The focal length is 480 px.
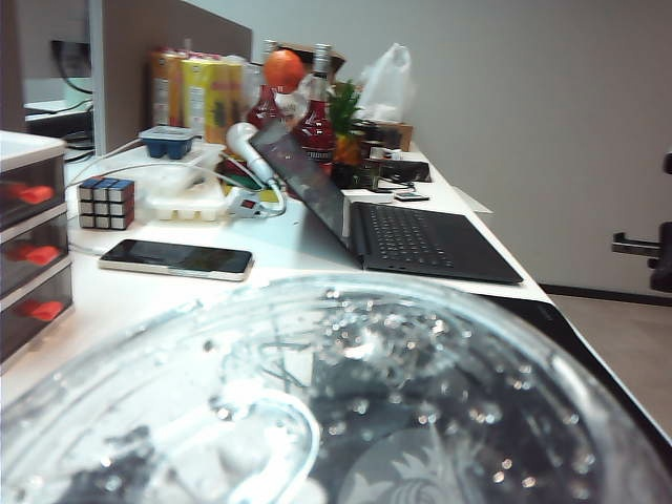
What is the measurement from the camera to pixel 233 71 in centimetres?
93.8

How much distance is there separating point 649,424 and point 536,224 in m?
1.936

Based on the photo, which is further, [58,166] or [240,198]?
[240,198]

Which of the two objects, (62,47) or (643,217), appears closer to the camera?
(62,47)

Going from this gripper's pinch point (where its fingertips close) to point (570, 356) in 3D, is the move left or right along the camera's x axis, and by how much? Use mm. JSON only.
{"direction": "right", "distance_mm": 235}

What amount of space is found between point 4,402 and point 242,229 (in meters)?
0.424

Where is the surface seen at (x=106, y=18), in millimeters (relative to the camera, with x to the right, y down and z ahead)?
(-372, -368, 748)

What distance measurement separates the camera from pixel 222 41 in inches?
53.18

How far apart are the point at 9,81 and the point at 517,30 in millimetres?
1884

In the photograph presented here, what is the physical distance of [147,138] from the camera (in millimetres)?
717

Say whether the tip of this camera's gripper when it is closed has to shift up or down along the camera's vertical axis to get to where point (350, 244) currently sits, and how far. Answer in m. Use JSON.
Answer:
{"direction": "up", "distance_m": 0.050}

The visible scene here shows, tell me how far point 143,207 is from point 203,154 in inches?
6.28

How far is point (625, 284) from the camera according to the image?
230.4 centimetres

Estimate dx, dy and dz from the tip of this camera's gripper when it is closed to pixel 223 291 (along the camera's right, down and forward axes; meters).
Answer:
(-0.124, 0.004, 0.427)

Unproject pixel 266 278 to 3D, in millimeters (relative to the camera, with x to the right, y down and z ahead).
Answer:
(-94, 31, 569)

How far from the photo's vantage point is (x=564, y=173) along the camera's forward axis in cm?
211.8

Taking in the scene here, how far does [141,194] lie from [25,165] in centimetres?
35.0

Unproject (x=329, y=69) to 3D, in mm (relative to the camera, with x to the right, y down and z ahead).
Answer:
(-29, -338, 879)

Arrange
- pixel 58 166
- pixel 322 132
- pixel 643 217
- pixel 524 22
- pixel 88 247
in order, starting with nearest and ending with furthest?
pixel 58 166
pixel 88 247
pixel 322 132
pixel 524 22
pixel 643 217

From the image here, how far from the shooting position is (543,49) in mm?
1953

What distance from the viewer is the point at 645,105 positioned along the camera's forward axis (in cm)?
201.7

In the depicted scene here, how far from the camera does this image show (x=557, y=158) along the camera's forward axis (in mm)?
2095

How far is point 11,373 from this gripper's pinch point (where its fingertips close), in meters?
0.361

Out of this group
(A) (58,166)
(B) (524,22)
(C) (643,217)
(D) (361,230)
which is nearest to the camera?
(A) (58,166)

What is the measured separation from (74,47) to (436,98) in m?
1.376

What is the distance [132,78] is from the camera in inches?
33.88

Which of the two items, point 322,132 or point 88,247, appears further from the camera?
point 322,132
